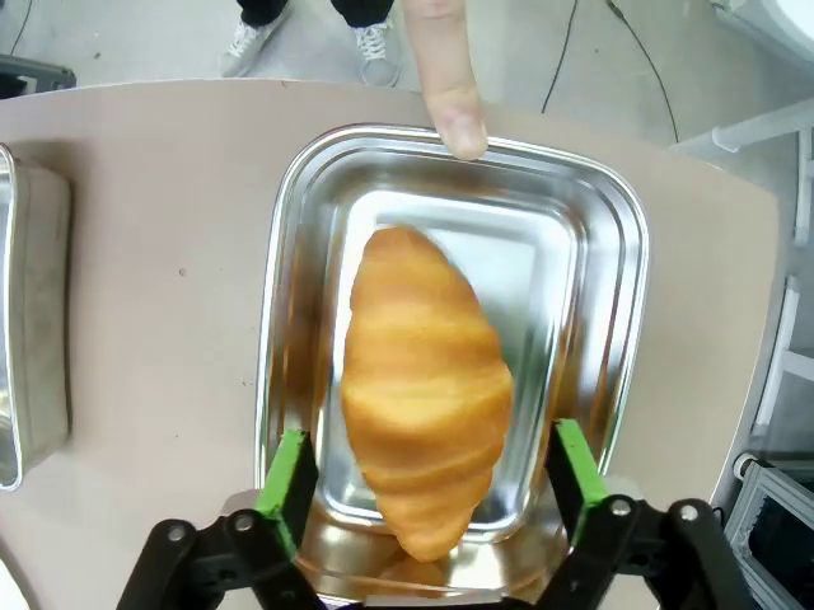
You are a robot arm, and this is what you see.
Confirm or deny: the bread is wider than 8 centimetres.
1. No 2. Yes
1
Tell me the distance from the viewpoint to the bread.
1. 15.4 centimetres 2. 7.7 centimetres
1
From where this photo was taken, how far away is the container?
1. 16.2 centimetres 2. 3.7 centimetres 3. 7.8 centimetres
1
